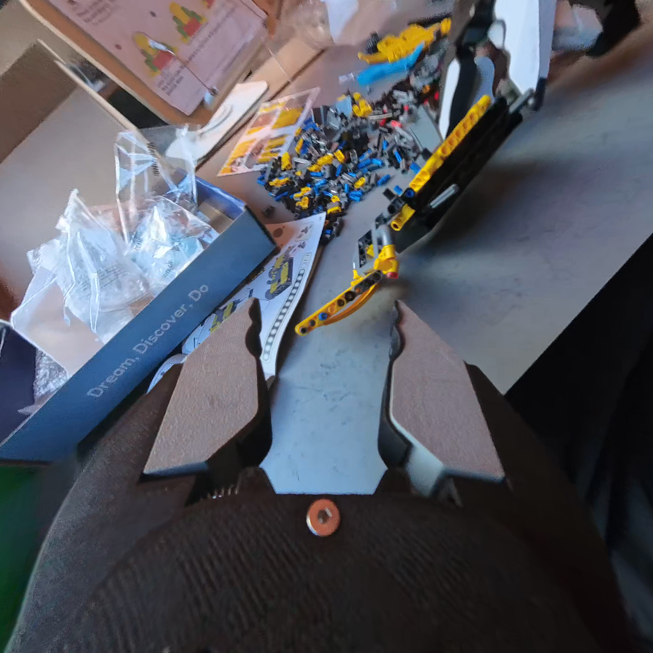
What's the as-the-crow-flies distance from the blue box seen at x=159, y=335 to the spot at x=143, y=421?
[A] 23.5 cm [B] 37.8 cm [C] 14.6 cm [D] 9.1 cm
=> [A]
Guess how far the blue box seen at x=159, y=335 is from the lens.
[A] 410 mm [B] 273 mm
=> [B]
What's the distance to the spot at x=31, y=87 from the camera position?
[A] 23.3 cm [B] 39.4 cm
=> [B]
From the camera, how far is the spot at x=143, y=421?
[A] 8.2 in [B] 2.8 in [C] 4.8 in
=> [B]
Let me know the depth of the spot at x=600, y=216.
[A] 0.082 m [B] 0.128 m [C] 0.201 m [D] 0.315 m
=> [C]
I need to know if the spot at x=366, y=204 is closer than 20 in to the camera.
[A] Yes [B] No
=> [A]
